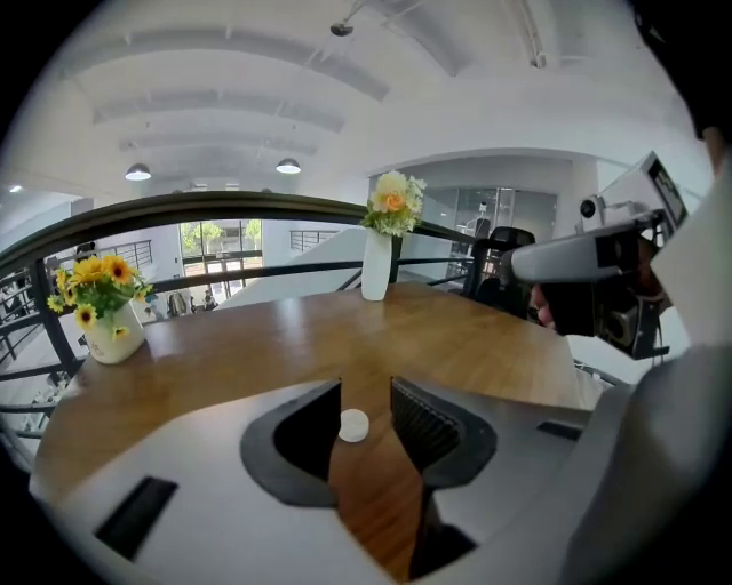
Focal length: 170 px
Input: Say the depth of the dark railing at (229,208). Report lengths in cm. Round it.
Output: 36 cm.
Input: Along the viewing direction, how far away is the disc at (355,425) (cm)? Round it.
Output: Roughly 14 cm.
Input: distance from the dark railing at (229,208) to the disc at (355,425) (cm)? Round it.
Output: My estimate is 55 cm.
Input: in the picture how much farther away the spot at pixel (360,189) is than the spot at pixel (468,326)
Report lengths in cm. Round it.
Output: Just about 299 cm.
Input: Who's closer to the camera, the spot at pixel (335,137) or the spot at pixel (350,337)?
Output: The spot at pixel (350,337), by the look of it.
